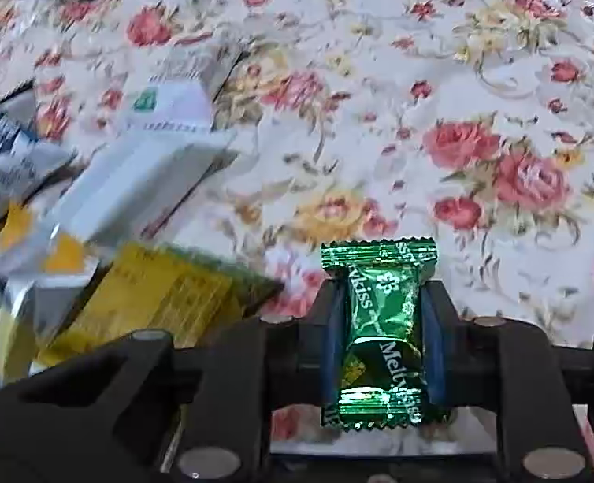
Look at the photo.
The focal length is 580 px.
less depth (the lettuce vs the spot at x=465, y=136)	Not in frame
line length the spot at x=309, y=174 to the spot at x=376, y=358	0.101 metres
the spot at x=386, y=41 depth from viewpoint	0.257 metres
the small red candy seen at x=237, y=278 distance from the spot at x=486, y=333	No small red candy in this image
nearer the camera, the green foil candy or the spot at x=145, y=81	The green foil candy
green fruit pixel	No green fruit visible
